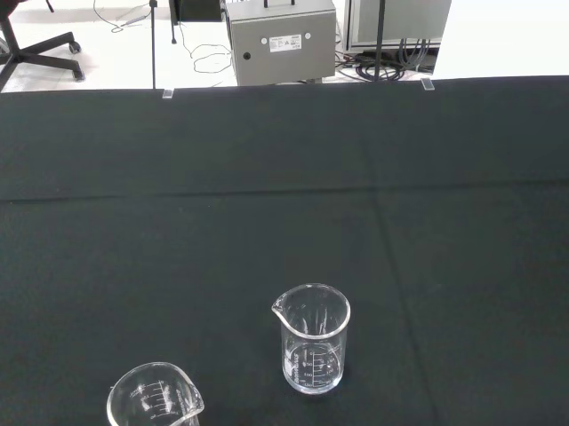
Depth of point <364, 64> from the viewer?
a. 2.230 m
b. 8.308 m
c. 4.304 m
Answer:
a.
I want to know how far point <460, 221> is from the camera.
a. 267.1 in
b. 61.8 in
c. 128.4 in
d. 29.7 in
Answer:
d.
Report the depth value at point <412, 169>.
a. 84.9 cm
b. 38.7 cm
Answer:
a.
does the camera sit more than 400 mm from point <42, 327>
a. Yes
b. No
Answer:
a.
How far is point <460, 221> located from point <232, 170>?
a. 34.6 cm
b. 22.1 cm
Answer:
a.
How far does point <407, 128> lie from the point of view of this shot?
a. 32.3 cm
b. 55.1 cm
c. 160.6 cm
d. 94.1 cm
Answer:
d.
